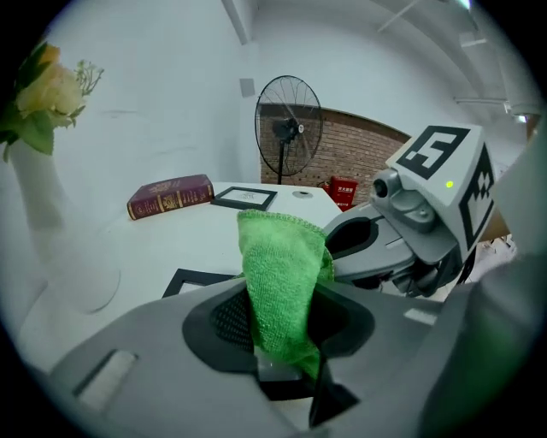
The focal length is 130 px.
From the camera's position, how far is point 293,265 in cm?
7.2

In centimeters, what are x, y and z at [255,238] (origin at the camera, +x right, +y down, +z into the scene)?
(-1.2, 1.4, 8.0)

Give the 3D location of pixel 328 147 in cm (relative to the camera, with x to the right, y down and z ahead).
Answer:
(74.3, -95.5, 158.0)

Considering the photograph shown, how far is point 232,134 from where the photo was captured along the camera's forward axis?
1.06 meters

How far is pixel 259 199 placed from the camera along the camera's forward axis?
324mm

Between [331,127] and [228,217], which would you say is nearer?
[228,217]

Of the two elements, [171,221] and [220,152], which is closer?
[171,221]

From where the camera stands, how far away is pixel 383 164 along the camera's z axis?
1.62 meters

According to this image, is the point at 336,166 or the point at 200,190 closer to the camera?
the point at 200,190

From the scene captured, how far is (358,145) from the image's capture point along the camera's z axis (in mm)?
1520

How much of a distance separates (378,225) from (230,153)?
1.22 metres

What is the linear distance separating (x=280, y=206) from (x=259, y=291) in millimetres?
261

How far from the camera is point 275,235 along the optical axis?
0.262 ft

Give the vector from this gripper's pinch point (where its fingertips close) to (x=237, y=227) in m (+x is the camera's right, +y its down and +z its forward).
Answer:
(-0.077, -0.033, 0.121)

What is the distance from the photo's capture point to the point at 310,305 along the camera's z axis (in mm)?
69

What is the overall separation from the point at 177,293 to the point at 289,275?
130mm

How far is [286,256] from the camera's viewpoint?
7.4 centimetres

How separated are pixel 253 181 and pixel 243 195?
1432 mm

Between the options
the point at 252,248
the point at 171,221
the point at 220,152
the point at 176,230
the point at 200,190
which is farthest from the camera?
the point at 220,152

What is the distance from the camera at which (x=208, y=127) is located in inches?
25.23

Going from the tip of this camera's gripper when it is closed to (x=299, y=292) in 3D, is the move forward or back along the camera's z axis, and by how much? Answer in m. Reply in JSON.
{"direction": "back", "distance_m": 0.044}

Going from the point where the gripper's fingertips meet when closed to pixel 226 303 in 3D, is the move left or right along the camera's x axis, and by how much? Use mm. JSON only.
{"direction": "left", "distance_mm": 32}

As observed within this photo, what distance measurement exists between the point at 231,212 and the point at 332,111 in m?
1.92

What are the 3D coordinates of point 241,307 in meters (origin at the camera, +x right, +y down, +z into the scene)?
(-0.020, 0.054, 0.066)

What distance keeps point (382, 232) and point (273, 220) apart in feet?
0.29

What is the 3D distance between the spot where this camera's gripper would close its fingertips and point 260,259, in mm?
50

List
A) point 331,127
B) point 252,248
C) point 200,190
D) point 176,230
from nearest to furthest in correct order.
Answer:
point 252,248
point 176,230
point 200,190
point 331,127
